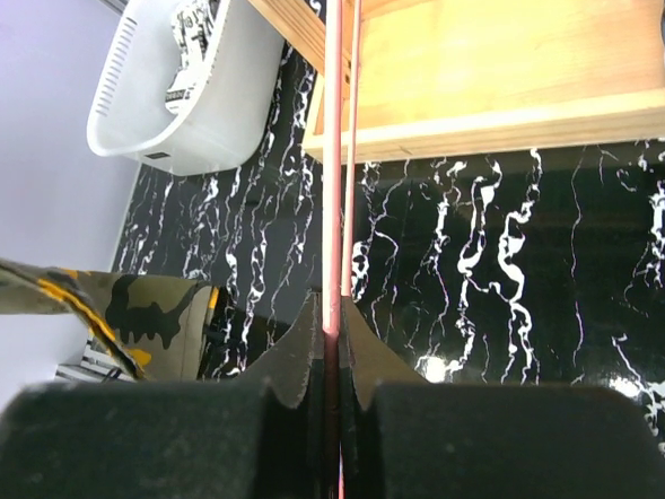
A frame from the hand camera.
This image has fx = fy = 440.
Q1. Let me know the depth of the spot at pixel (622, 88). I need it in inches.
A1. 15.7

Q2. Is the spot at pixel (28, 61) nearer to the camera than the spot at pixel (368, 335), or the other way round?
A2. spot at pixel (368, 335)

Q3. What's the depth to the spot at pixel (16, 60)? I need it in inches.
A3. 30.1

